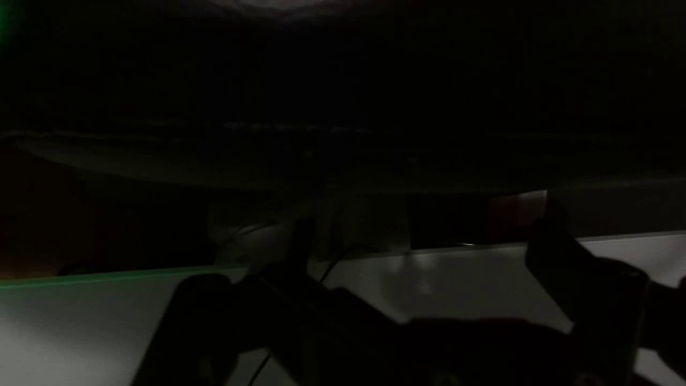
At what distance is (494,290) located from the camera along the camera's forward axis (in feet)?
1.47

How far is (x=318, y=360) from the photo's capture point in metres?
0.10

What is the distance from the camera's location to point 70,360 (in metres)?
0.38

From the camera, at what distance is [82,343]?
15.13 inches

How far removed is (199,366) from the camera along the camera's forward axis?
0.270ft
